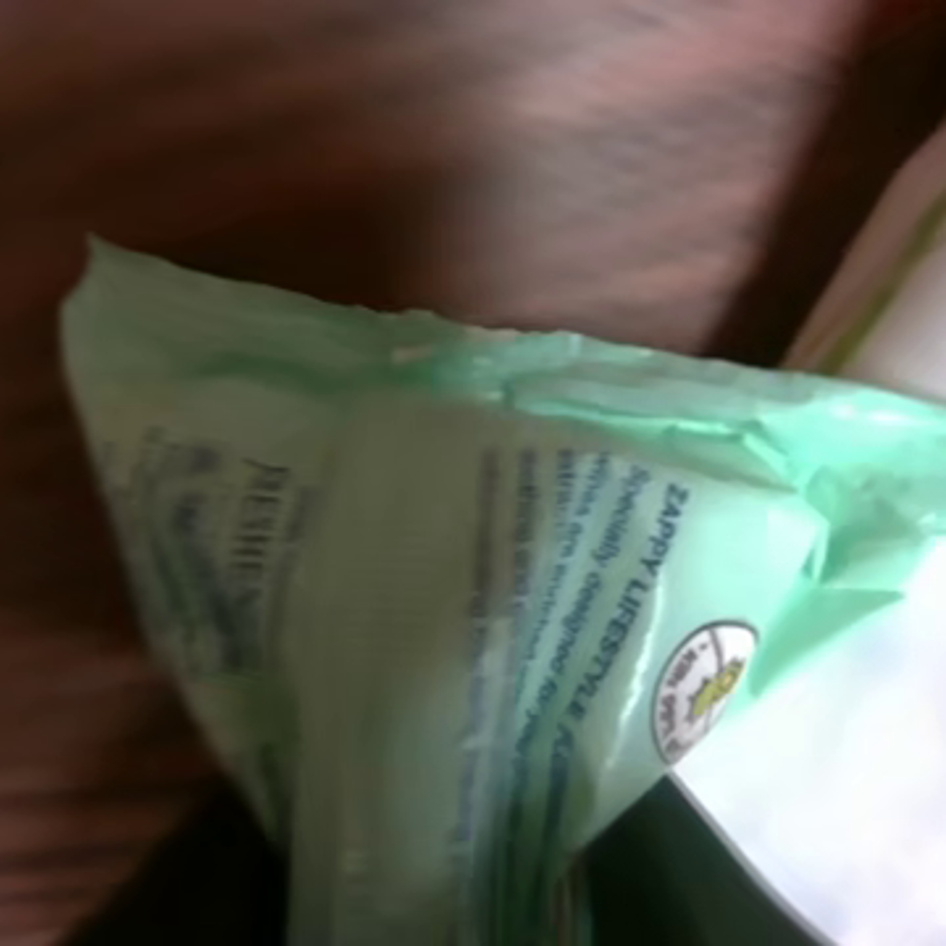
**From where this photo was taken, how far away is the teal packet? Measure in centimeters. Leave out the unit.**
6.6

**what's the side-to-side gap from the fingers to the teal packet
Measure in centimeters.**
right 0.6

